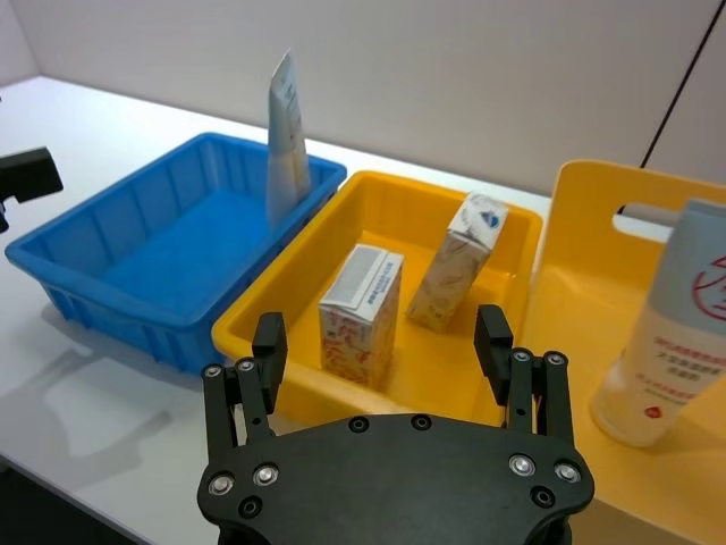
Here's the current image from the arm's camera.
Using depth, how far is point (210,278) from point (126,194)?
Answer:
Roughly 11.1 centimeters
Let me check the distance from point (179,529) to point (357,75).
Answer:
Roughly 49.2 centimeters
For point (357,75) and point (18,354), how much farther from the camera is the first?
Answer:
Roughly 20.2 centimeters
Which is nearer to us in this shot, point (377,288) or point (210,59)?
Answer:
Point (377,288)
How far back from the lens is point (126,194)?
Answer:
Roughly 41.2 centimeters
